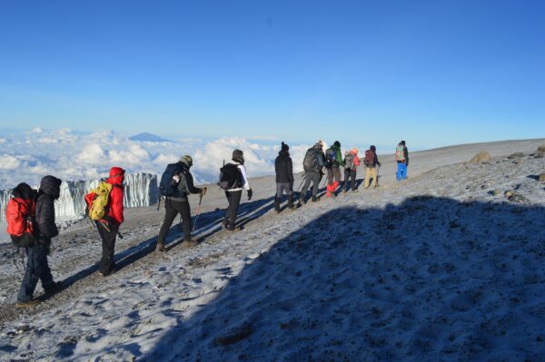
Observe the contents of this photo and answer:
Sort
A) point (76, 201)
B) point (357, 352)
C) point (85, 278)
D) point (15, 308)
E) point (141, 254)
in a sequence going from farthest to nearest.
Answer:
1. point (76, 201)
2. point (141, 254)
3. point (85, 278)
4. point (15, 308)
5. point (357, 352)

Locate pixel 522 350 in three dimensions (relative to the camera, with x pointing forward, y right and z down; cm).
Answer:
(371, 257, 174)

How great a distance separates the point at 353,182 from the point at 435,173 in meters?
3.46

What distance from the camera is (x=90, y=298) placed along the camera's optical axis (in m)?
7.24

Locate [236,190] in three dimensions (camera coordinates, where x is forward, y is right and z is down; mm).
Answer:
(11297, -1122, 284)

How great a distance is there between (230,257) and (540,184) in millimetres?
8526

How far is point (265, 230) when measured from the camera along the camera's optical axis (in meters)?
11.3

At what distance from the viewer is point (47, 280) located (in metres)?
7.89

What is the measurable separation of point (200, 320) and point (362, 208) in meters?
7.46

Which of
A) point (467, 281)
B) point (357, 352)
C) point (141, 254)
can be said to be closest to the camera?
point (357, 352)

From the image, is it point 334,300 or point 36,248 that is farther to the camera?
point 36,248

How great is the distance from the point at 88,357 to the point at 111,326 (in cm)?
88

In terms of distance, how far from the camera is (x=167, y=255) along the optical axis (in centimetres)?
998

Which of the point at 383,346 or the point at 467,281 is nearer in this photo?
the point at 383,346

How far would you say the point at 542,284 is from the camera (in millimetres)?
5023

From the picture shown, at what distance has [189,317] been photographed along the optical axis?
5.79 m

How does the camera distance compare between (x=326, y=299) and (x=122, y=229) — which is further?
(x=122, y=229)

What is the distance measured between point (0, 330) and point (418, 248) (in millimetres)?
7760

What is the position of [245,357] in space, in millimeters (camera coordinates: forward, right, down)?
(4406, -327, 2160)

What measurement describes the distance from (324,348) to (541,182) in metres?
8.99

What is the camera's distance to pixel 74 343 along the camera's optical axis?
5.50 m

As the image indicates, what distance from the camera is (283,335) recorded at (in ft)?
15.7

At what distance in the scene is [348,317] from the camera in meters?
4.97
